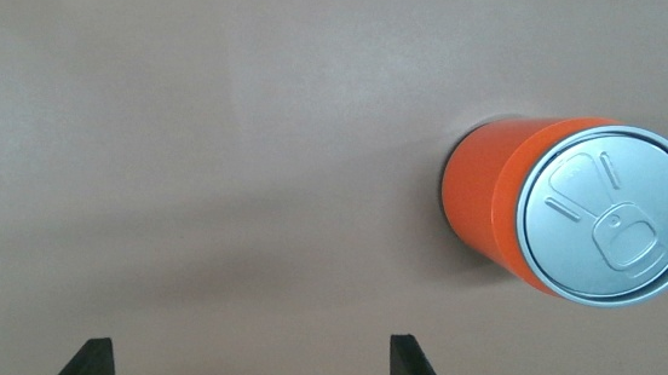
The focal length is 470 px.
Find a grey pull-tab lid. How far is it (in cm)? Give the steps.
Pixel: (593, 197)
Edges: (592, 130), (592, 304)
Size in the image = 304 − 130 = 174 px
Physical size ≈ 16.2 cm
Depth = focal length × physical size ÷ size in the image = 470 × 16.2 ÷ 174 = 43.8 cm
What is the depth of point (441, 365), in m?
0.66
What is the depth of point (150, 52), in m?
0.62
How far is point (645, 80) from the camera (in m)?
0.60
